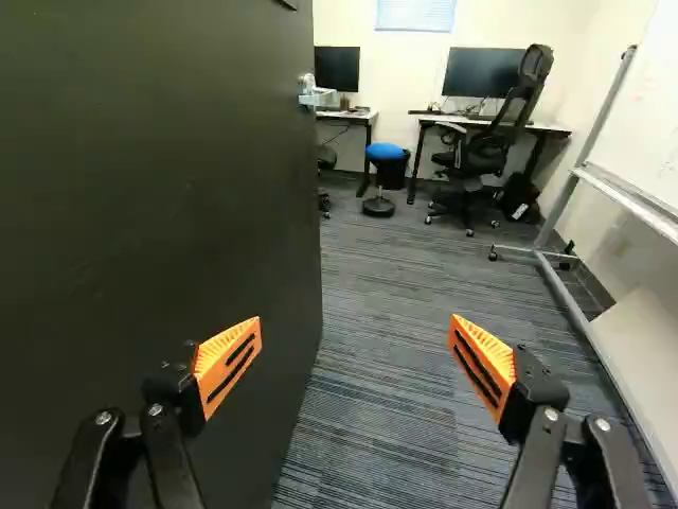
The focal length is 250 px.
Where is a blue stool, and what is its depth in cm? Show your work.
Pixel: (389, 158)
Endpoints: (384, 217), (388, 143)
Size in the image = √((388 - 384)² + (217 - 143)²) = 74 px
True size ≈ 62.0 cm
Distance from the camera = focal length · true size / size in the image = 250 · 62.0 / 74 = 209.5 cm
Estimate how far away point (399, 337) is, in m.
1.28
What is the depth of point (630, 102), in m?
1.11
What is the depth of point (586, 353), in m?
1.22
